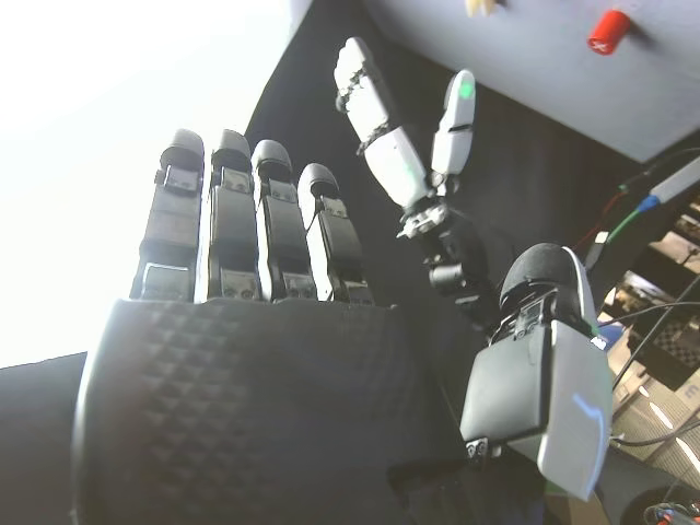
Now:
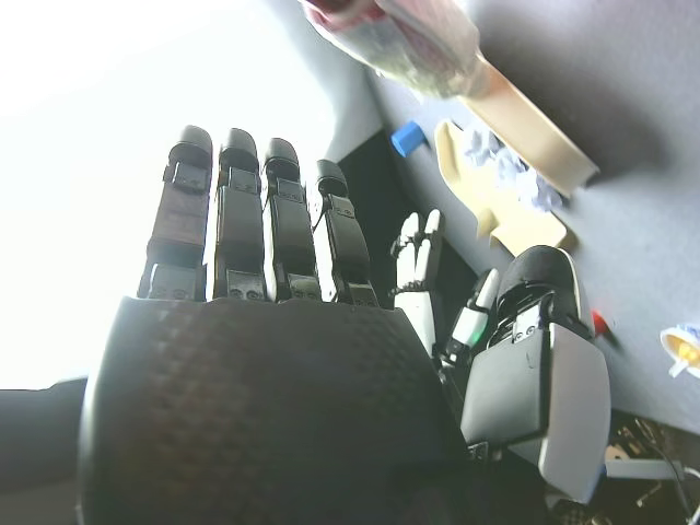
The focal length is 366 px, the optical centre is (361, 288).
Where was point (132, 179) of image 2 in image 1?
[130, 103]
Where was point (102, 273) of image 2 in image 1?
[146, 212]
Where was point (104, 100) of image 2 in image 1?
[70, 24]
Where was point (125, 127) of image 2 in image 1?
[100, 48]
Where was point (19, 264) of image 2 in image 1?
[75, 224]
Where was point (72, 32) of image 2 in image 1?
out of view
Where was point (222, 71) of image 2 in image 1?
out of view
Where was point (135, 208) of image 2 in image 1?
[145, 134]
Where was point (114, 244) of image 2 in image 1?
[143, 178]
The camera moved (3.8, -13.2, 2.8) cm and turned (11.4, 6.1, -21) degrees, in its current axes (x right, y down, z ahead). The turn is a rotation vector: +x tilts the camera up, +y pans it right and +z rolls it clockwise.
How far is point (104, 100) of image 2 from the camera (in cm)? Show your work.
In image 1: (70, 24)
Lens distortion: too large to triangulate
Depth ≈ 46.9 cm
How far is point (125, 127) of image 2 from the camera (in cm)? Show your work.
In image 1: (100, 48)
Lens distortion: too large to triangulate
Depth ≈ 50.0 cm
